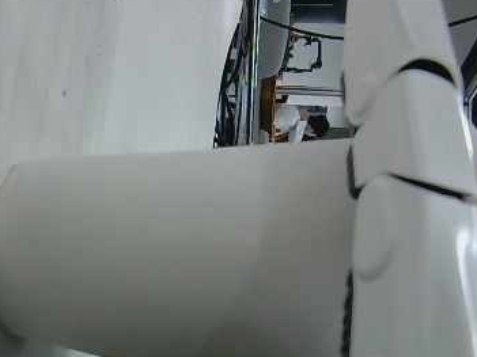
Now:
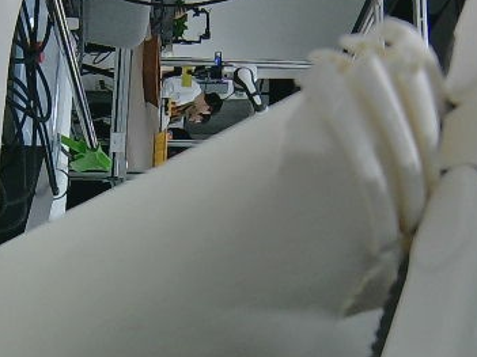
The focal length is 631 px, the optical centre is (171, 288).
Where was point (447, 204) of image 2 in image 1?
moved
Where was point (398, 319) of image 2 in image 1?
moved
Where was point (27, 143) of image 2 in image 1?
hidden
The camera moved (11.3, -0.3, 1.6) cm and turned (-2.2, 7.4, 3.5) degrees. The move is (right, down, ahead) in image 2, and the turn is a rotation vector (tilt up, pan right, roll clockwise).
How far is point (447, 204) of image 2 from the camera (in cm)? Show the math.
Match in image 1: it moved, so can't triangulate
Depth by eye ~ 9.0 cm
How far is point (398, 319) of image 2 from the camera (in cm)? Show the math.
Match in image 1: it moved, so can't triangulate
Depth by eye ~ 9.1 cm
